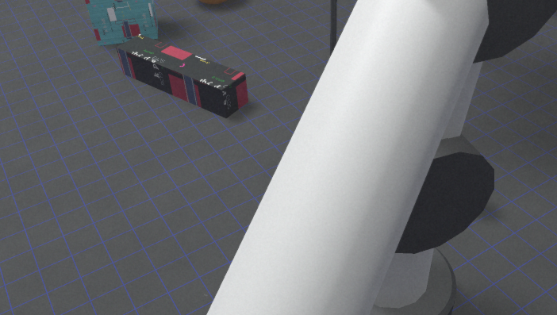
Q1. How far apart are the box seen at (184, 74) and the spot at pixel (132, 74) in real space, point to point? Use a full sentence.
A1. The straight-line distance between the box seen at (184, 74) and the spot at pixel (132, 74) is 11.3 centimeters.

Q2. How far apart are the spot at pixel (370, 79) and the spot at pixel (406, 273) in real space, point to point? Use a full sentence.
A2. The straight-line distance between the spot at pixel (370, 79) and the spot at pixel (406, 273) is 20.8 centimeters.

Q3. How far apart are the spot at pixel (369, 290) and the spot at pixel (389, 117) in real space, point to point? Use a full sentence.
A3. The straight-line distance between the spot at pixel (369, 290) and the spot at pixel (389, 117) is 7.2 centimeters.

Q4. How far apart are the spot at pixel (435, 206) and the spot at pixel (542, 106) in real space, point to point? Use a full sentence.
A4. The straight-line distance between the spot at pixel (435, 206) and the spot at pixel (542, 106) is 40.8 centimeters.

Q5. Would you say the box seen at (184, 74) sits under 30 centimeters away from the camera?
A5. no

